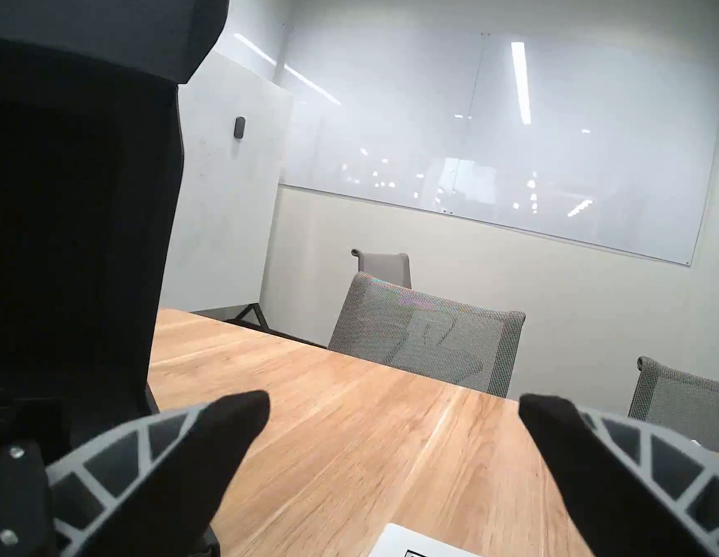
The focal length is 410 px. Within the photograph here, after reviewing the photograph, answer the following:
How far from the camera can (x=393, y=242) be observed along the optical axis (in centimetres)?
271.1

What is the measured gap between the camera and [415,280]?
2.654 metres

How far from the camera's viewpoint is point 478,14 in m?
2.432

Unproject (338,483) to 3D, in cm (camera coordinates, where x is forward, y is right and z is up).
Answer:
(44.5, -2.7, -23.5)

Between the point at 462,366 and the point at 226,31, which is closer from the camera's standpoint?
the point at 462,366

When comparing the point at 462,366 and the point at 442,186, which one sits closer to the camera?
the point at 462,366

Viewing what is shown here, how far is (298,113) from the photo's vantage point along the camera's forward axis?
2976mm

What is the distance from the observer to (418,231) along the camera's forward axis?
2.637 meters

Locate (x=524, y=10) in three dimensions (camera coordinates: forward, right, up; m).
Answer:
(2.313, 1.026, 1.714)

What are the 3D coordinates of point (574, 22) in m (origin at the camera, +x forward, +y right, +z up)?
(2.196, 1.304, 1.590)

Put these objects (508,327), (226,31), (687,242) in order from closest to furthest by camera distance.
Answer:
(508,327)
(687,242)
(226,31)

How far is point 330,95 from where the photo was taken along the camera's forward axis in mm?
2869

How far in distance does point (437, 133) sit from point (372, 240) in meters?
0.827

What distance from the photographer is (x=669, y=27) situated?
1.961 meters

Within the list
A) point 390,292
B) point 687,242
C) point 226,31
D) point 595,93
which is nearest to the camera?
point 390,292

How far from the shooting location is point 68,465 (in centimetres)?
6.4

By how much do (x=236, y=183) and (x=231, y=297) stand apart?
738mm

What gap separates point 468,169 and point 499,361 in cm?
187.1

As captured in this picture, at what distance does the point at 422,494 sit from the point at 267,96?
2600 millimetres

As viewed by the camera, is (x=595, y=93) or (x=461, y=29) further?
(x=461, y=29)

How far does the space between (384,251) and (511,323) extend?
6.142ft

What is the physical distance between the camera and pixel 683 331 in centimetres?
195.4

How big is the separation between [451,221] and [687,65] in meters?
1.713
